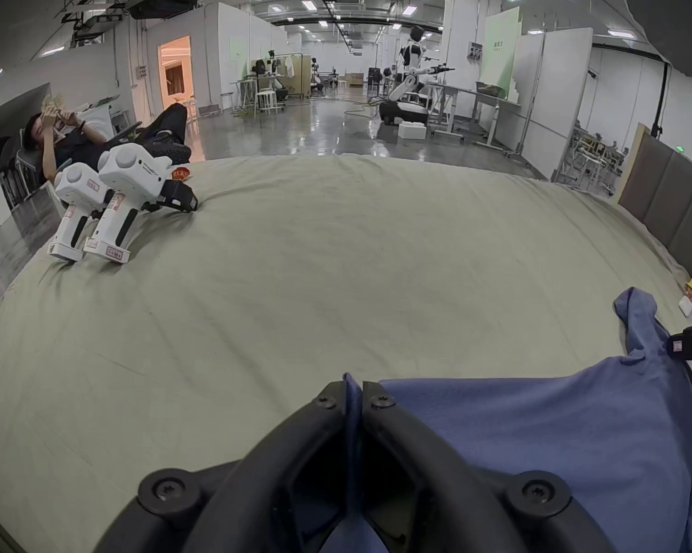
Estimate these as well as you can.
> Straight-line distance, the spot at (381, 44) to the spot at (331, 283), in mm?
A string stretched from the spot at (381, 44) to the spot at (331, 283) would measure 7206 millimeters.
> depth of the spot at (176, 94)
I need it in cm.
From the lens, the spot at (176, 94) is about 453.6 centimeters away.
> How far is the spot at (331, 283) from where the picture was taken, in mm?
The distance between the lens and the spot at (331, 283) is 316 millimeters.
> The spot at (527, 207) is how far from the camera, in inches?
From where the picture was taken, the spot at (527, 207) is about 20.1 inches away.
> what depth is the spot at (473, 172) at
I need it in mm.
Measured from the camera, the spot at (473, 172) is 655 millimeters away.
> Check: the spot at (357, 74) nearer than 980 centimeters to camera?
Yes
